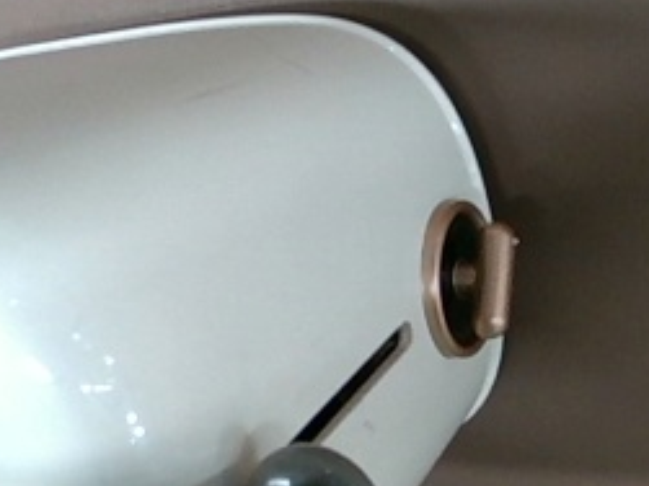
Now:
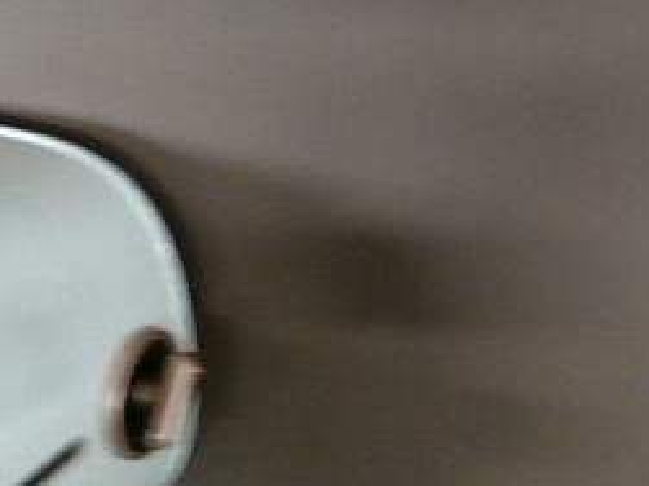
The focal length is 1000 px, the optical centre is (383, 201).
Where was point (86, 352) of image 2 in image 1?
[396, 225]
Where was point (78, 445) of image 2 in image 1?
[406, 333]
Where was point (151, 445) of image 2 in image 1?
[485, 333]
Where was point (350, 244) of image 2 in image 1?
out of view
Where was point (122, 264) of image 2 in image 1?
[414, 129]
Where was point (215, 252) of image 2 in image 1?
[503, 120]
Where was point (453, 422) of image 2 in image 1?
out of view
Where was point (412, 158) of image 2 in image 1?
out of view
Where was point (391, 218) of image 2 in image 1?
out of view
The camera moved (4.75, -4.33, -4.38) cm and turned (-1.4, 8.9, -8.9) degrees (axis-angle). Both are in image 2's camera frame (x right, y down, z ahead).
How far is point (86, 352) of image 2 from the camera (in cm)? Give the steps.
In image 1: (396, 225)
Lens distortion: small
Corrected for the turn = (396, 225) rotated by (1.4, -8.9, 8.9) degrees = (238, 190)
Disparity in y = 190 − 352 = -162 px
Pixels from centre = 190 − 201 = -11 px
Depth = (focal length × move down − pixels from centre × move ahead) ÷ disparity = (1000 × (-4.33) − (-11) × (-4.38)) ÷ (-162) = (-4330 − 48.18) ÷ (-162) = -4378.18 ÷ (-162) = 27.0 cm
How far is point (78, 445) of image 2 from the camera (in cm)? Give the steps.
In image 1: (406, 333)
Lens distortion: small
Corrected for the turn = (406, 333) rotated by (1.4, -8.9, 8.9) degrees = (232, 299)
Disparity in x = 232 − 78 = 154 px
Pixels from centre = 232 − 383 = -151 px
Depth = (focal length × move right − pixels from centre × move ahead) ÷ disparity = (1000 × 4.75 − (-151) × (-4.38)) ÷ 154 = (4750 − 661.38) ÷ 154 = 4088.62 ÷ 154 = 26.5 cm
